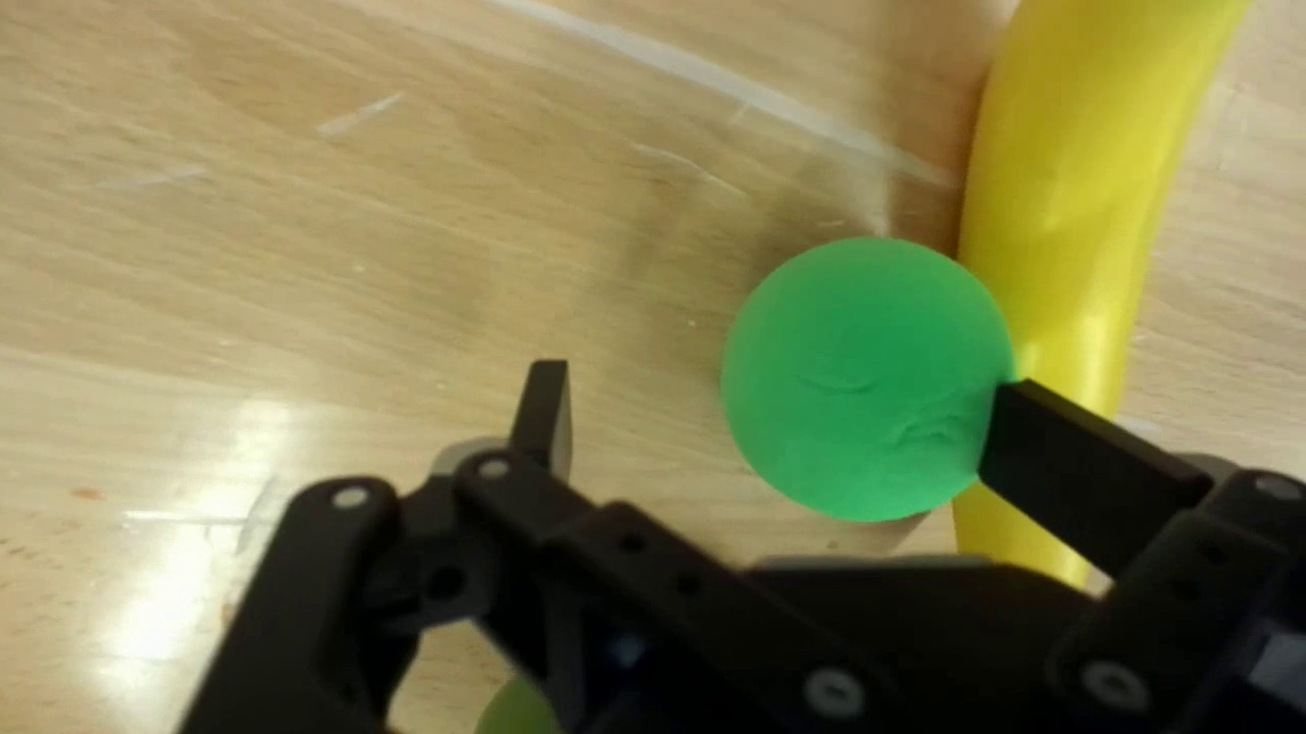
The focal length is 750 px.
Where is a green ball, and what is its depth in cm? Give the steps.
Position in the image: (868, 348)
Endpoints: (814, 508), (913, 243)
Apparent size = √((913 − 814)² + (508 − 243)²) = 283 px
Physical size ≈ 5.6 cm
Distance = focal length × physical size ÷ apparent size = 750 × 5.6 ÷ 283 = 14.8 cm
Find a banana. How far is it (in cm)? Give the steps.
Position in the image: (1104, 67)
Endpoints: (975, 141), (1162, 203)
Apparent size = √((1162 − 975)² + (203 − 141)²) = 197 px
Physical size ≈ 3.9 cm
Distance = focal length × physical size ÷ apparent size = 750 × 3.9 ÷ 197 = 14.8 cm
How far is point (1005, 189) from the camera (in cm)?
15.8
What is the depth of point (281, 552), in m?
0.093
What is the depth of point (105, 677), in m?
0.195
